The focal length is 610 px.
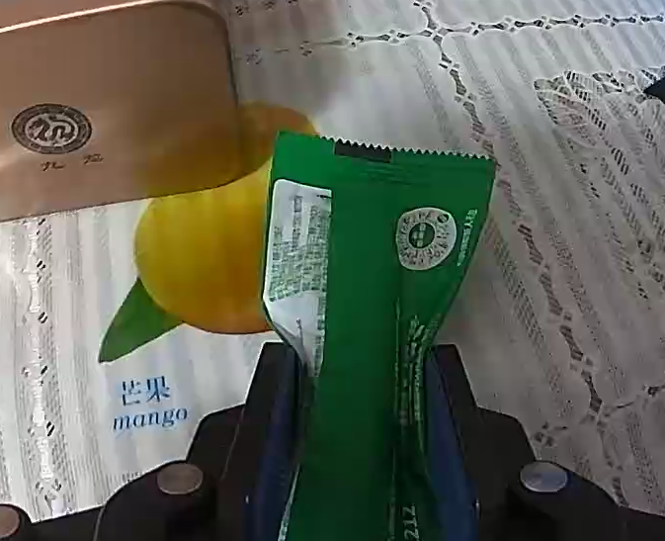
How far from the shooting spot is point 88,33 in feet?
0.313

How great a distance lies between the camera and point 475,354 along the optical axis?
13.4cm

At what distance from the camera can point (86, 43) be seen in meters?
0.097

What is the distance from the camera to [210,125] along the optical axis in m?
0.127

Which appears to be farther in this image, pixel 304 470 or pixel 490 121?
pixel 490 121

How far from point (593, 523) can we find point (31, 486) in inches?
4.38

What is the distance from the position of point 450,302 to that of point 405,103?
0.202 ft

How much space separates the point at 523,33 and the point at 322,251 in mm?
106

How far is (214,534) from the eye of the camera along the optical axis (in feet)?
0.242

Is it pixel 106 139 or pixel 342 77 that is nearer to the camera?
pixel 106 139

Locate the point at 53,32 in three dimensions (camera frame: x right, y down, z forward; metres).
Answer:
(-0.050, -0.041, 0.093)

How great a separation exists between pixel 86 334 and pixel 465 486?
9.2 cm

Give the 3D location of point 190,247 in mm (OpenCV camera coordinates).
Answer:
(-34, -5, 142)

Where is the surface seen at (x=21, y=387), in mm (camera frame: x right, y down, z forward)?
(-71, 28, 125)

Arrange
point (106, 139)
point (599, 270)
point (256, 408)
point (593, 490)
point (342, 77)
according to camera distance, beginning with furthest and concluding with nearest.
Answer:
point (342, 77) → point (599, 270) → point (106, 139) → point (256, 408) → point (593, 490)

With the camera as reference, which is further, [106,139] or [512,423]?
[106,139]

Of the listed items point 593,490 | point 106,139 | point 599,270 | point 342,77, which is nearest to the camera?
point 593,490

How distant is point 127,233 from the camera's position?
0.469 feet

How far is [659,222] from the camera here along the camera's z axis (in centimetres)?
15.0

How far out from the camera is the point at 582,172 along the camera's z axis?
0.155 metres

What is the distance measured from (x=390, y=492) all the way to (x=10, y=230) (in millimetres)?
112

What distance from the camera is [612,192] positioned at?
0.502ft

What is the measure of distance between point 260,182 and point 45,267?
0.058m
